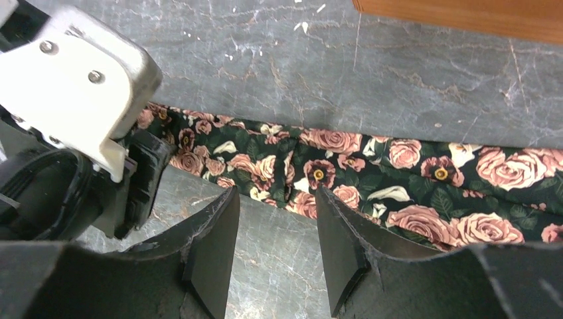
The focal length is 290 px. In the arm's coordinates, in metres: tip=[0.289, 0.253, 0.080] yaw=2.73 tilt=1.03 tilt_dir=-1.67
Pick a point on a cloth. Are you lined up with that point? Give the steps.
Cloth: at (456, 195)
Where the gripper would land if it went straight down: (322, 188)
Error right in the picture ≈ 0.084 m
Error up in the picture ≈ -0.004 m
Picture right, in the arm's axes = (cos(yaw), sin(yaw)) = (cos(2.73), sin(2.73)) = (-0.916, 0.400)
Picture up, in the arm's axes = (-sin(yaw), cos(yaw)) = (-0.400, -0.916)
Move = error right × picture right + error up × picture up = 0.084 × (-0.916, 0.400) + (-0.004) × (-0.400, -0.916) = (-0.075, 0.037) m
Target = tip + move = (0.289, 0.253) + (-0.075, 0.037) = (0.214, 0.290) m
Length of the move = √((-0.075)² + 0.037²) = 0.084 m
Lined up (within 0.02 m)? 0.084 ≥ 0.02, so no
